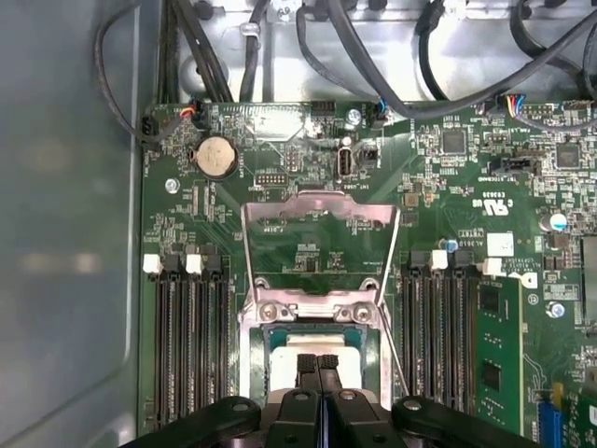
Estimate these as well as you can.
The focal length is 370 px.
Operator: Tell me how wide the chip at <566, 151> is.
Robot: 12 mm
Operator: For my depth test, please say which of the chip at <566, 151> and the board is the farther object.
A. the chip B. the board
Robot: A
